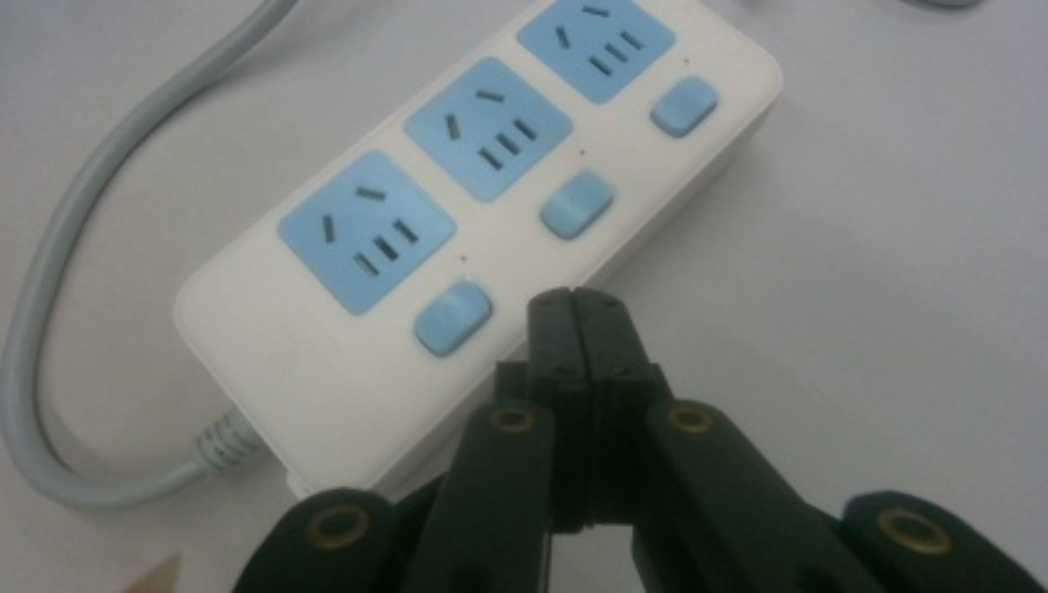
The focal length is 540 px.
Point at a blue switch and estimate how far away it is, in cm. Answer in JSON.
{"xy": [453, 317], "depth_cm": 12.7}
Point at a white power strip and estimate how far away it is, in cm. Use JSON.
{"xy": [483, 248], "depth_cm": 13.3}
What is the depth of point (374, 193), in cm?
13.8
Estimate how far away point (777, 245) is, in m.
0.165
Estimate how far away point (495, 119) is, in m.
0.144
